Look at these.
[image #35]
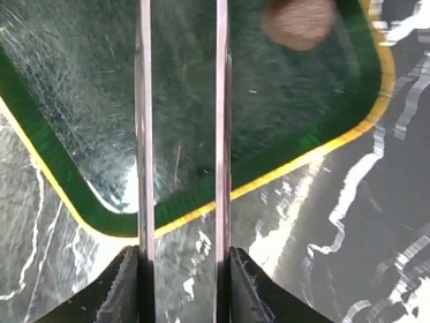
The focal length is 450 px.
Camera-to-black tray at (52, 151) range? 9.4 inches
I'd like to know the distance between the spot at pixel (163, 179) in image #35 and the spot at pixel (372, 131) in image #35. 4.9 inches
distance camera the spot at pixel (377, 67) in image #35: 9.5 inches
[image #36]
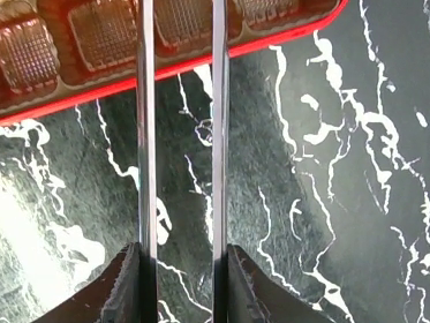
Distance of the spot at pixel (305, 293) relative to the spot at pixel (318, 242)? 1.5 inches
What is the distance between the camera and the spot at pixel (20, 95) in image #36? 9.3 inches
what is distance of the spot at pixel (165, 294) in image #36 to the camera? 11.4 inches
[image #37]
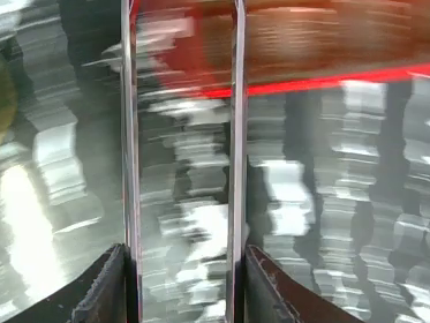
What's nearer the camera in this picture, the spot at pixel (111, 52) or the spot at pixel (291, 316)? the spot at pixel (291, 316)
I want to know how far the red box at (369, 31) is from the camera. 11.2 inches
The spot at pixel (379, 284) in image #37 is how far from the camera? 12.6 inches
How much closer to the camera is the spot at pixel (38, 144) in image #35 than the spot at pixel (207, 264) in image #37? 3.1 inches
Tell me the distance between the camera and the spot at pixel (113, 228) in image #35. 9.8 inches
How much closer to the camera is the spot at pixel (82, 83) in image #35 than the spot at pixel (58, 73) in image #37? 1.6 inches
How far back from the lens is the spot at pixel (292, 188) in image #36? 11.0 inches
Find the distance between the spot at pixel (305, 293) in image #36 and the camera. 11.8 inches
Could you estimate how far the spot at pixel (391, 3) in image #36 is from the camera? 10.2 inches
